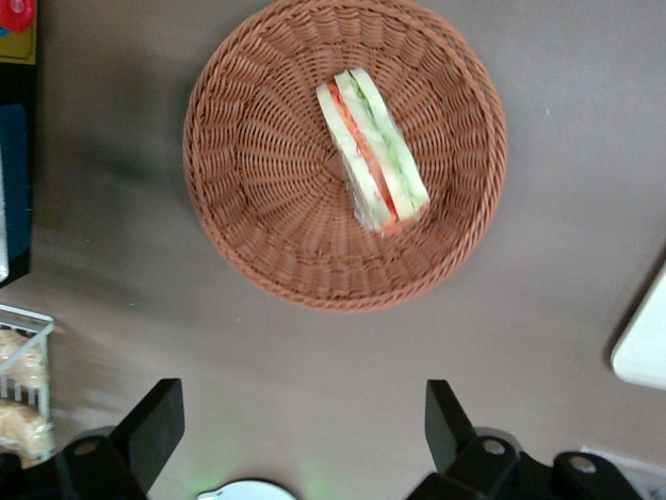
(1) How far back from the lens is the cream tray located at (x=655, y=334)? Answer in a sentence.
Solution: The depth is 47.6 centimeters.
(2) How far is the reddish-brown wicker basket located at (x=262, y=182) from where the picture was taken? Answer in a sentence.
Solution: The reddish-brown wicker basket located at (x=262, y=182) sits about 43.1 centimeters away.
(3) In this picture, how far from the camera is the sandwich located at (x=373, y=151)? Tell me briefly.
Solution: Roughly 32.9 centimeters.
